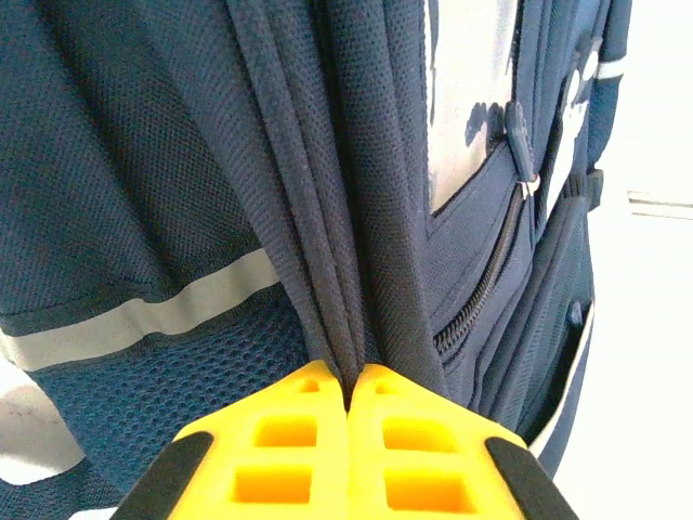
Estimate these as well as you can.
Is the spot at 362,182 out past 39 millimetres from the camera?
yes

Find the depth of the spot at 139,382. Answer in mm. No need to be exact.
112

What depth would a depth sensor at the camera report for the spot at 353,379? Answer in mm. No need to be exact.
84

